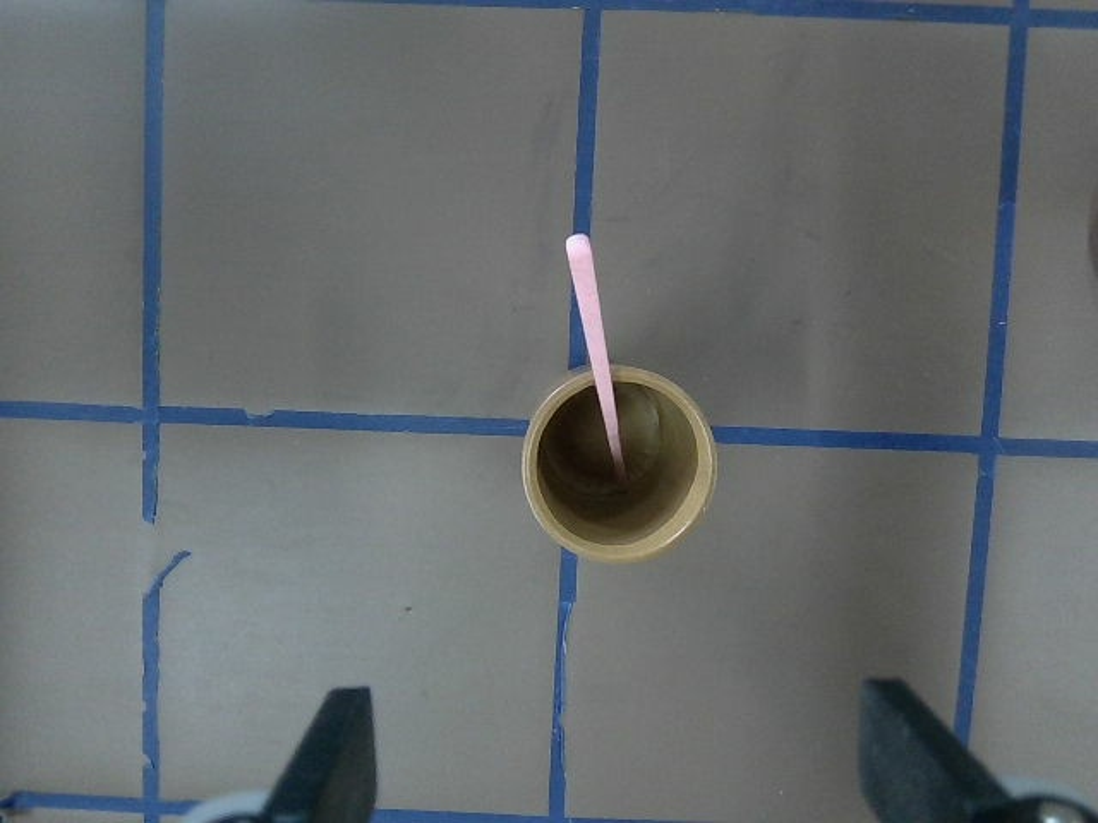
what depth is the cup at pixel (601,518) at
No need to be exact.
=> 39 centimeters.
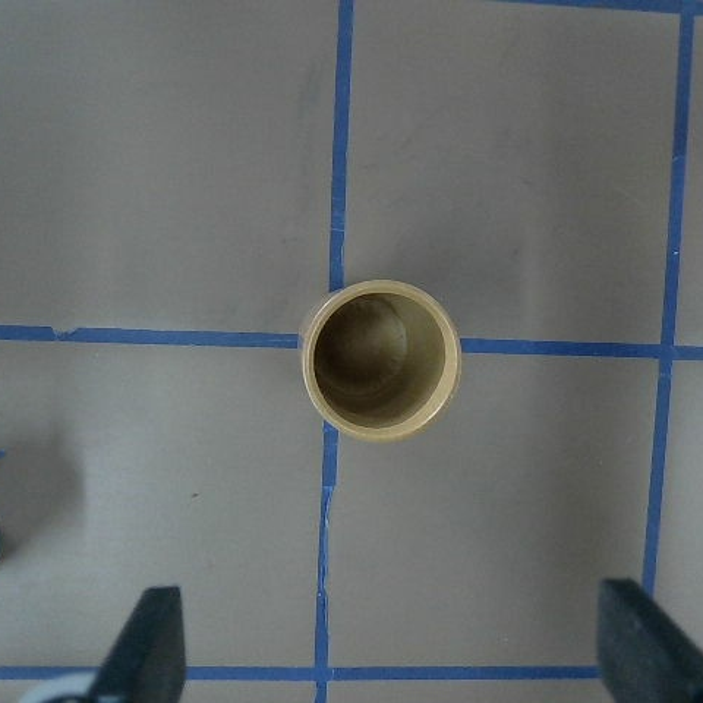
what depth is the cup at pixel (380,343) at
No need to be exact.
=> 46 centimeters.
